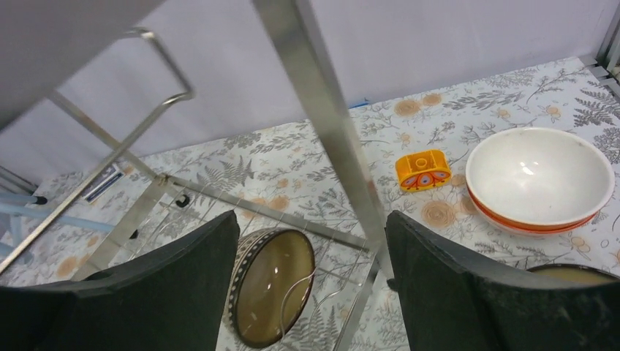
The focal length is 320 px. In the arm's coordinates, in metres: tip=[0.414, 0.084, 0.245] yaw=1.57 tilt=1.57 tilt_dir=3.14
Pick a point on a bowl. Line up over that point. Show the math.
Bowl: pixel (541, 177)
Going straight down, the gripper lands at: (387, 338)
Gap right in the image ≈ 0.190 m
Gap up in the image ≈ 0.133 m
Image right, in the arm's axes = (cos(yaw), sin(yaw)) = (cos(1.57), sin(1.57)) = (0.001, 1.000)
Image up, in the arm's axes = (-sin(yaw), cos(yaw)) = (-1.000, 0.001)
Move = gap right * image right + gap up * image up = 0.190 * (0.001, 1.000) + 0.133 * (-1.000, 0.001) = (-0.133, 0.190) m
New position = tip + move = (0.414, 0.084) + (-0.133, 0.190) = (0.281, 0.274) m
Length of the move = sqrt((-0.133)^2 + 0.190^2) = 0.232 m
Lined up before the move (within 0.02 m)? 0.232 >= 0.02, so no
